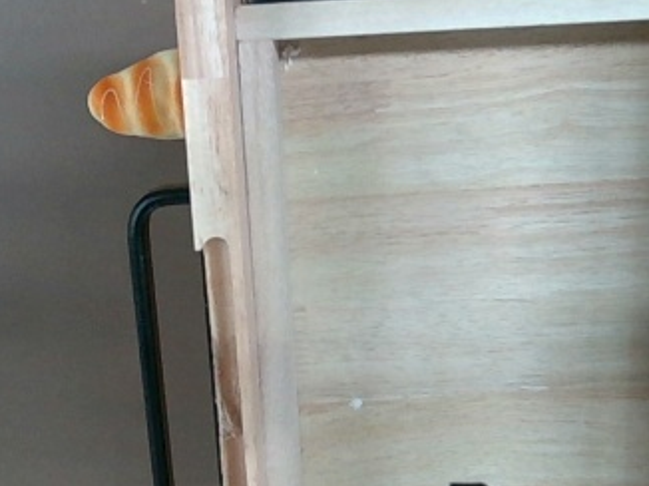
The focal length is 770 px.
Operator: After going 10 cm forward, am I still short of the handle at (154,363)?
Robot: yes
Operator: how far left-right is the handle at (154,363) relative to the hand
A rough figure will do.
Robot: 4 cm to the left
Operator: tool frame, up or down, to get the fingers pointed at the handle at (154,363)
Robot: down
